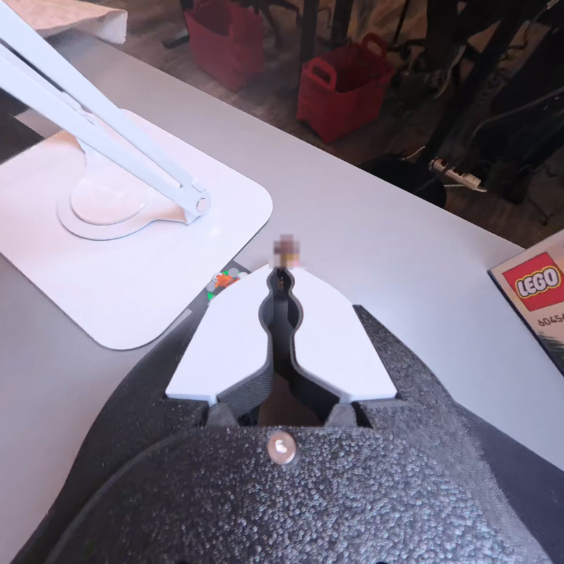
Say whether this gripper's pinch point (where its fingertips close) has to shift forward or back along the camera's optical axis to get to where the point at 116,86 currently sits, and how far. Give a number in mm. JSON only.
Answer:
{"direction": "forward", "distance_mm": 126}

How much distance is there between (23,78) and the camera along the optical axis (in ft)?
0.25

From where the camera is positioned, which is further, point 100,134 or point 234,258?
point 234,258

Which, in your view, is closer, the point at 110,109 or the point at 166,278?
the point at 110,109

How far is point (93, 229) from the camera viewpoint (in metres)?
0.18

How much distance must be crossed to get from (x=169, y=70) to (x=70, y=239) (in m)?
2.09

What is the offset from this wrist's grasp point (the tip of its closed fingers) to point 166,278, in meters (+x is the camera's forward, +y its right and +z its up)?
(0.026, -0.083, -0.005)

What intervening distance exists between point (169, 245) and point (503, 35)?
1.00 metres

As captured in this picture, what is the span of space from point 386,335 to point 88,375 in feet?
0.57

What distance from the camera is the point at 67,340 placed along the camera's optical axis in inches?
6.09

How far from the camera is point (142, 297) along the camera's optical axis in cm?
16.4

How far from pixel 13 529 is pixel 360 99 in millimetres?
1596

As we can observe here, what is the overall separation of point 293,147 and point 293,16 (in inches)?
106.48

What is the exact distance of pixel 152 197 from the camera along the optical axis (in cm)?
19.5

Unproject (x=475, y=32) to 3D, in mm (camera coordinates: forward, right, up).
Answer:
(1169, 957, 1233)

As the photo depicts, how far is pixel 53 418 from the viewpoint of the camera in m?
0.14

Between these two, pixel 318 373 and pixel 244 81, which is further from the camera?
pixel 244 81

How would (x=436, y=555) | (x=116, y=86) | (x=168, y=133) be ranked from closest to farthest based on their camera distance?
1. (x=436, y=555)
2. (x=168, y=133)
3. (x=116, y=86)

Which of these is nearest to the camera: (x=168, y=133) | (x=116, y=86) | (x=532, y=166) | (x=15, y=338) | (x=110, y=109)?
(x=110, y=109)

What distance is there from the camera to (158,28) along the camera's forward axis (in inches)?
72.84

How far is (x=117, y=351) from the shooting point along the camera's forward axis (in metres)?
0.15

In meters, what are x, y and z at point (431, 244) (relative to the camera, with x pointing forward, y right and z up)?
(0.191, 0.121, 0.030)

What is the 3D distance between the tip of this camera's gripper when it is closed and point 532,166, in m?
1.75

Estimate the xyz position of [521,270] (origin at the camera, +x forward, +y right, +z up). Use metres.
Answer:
(0.159, 0.161, 0.008)

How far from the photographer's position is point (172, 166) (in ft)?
0.45

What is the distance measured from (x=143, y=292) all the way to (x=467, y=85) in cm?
105.9

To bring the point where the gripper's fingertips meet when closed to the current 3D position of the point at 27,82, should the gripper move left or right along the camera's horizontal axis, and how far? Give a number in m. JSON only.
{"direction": "left", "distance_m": 0.083}
